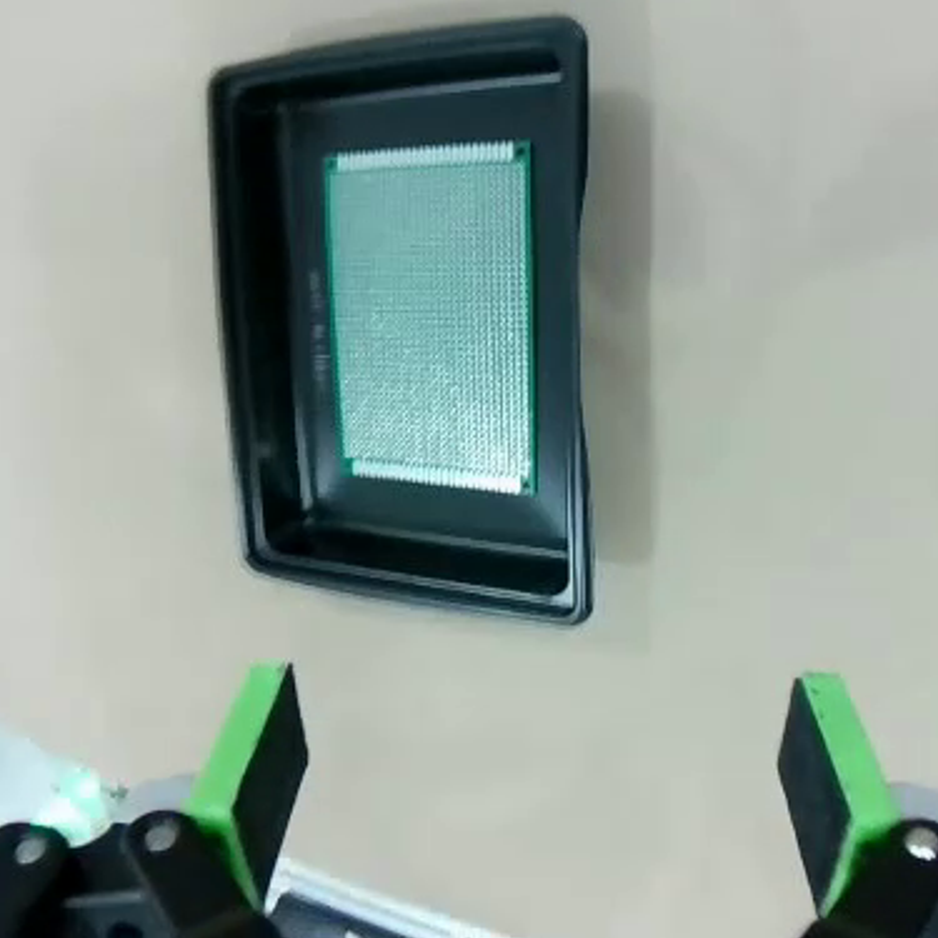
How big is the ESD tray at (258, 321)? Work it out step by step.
Actual span: about 18.9 cm
Edge pixels: (398, 34), (401, 597)
Span in pixels = sqrt((401 - 398)^2 + (597 - 34)^2) = 563 px
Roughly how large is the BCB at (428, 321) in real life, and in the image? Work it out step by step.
Actual span: about 12.1 cm
Edge pixels: (428, 146), (428, 484)
Span in pixels = 484 - 146 = 338 px
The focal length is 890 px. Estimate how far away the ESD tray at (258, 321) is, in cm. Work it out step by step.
Depth = focal length * actual span / span in pixels = 890 * 18.9 / 563 = 29.9 cm
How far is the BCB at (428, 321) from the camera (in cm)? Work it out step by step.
Depth = focal length * actual span / span in pixels = 890 * 12.1 / 338 = 31.9 cm
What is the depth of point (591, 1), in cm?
26.2
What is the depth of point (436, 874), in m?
0.379
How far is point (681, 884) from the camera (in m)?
0.329
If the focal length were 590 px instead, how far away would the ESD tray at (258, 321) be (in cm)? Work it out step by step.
Depth = focal length * actual span / span in pixels = 590 * 18.9 / 563 = 19.8 cm
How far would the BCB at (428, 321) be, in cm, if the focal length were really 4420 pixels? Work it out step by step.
Depth = focal length * actual span / span in pixels = 4420 * 12.1 / 338 = 158.2 cm
